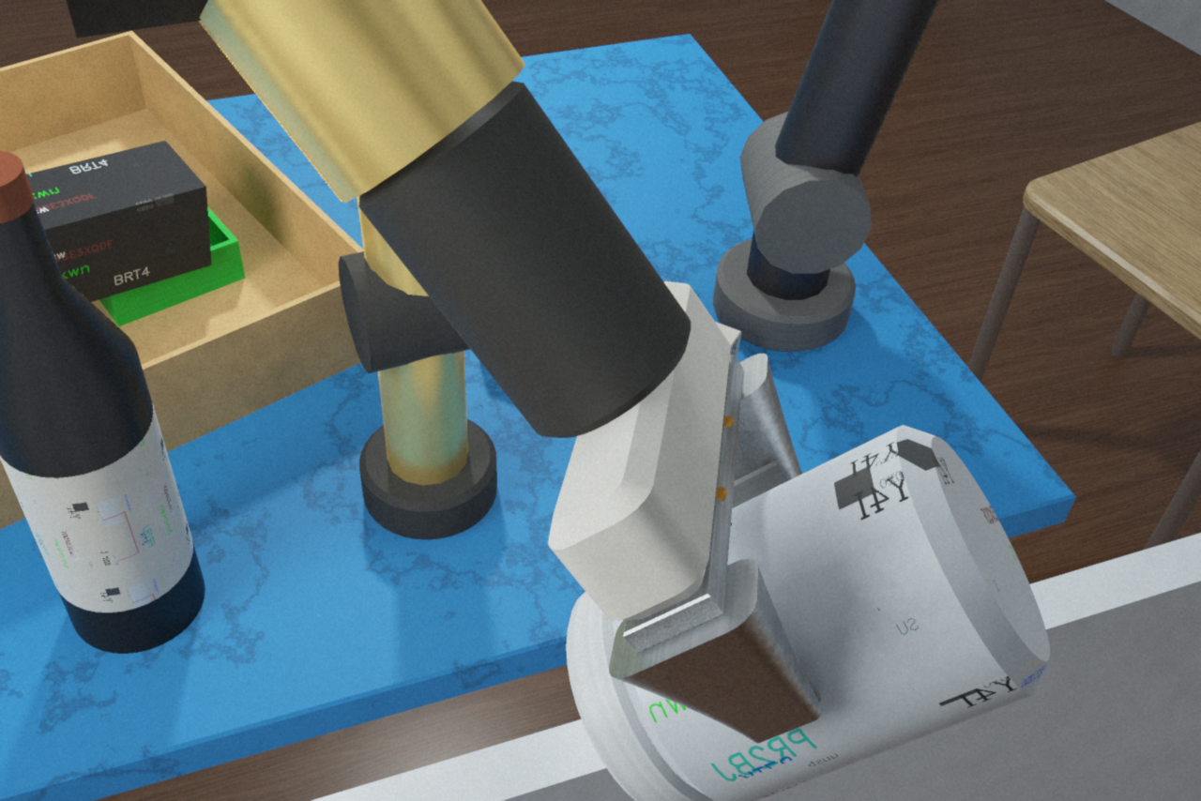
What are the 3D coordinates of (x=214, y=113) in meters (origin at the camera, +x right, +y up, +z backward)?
(-0.304, 0.226, -0.965)

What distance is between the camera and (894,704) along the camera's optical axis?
283 millimetres

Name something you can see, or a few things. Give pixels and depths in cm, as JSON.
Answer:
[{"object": "jar", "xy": [858, 619], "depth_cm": 27.8}]

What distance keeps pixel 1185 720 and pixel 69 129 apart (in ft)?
3.152

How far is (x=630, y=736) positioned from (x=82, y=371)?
14.75 inches

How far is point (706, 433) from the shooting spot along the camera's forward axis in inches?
11.35

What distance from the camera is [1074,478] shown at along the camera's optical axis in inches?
76.30

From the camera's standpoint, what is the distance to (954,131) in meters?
2.657

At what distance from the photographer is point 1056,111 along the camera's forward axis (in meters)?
2.740

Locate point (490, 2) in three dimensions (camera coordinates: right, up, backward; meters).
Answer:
(-0.268, 0.967, -2.975)

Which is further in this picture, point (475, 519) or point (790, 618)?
point (475, 519)

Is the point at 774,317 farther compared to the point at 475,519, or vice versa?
the point at 774,317

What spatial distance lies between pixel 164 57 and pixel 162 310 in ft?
6.704

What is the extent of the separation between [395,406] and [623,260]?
46.1cm

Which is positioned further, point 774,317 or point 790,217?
point 774,317

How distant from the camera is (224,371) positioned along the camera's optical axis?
0.801 m

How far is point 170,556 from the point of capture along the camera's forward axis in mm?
671

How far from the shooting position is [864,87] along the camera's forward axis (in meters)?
0.777
